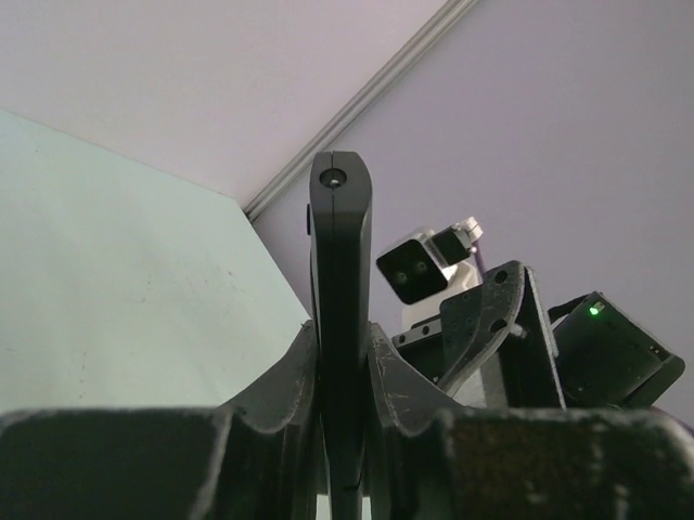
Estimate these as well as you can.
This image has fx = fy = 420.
Work out how far pixel 598,89 is from the remote control at 338,249. Use metres. Format: JSON Answer: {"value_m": 0.802}
Need the farther of pixel 168,168 and the remote control at 338,249 from the camera. Format: JSON Answer: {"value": "pixel 168,168"}
If you measured from the camera, would pixel 598,89 or pixel 225,216 be closer? Format: JSON Answer: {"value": "pixel 598,89"}
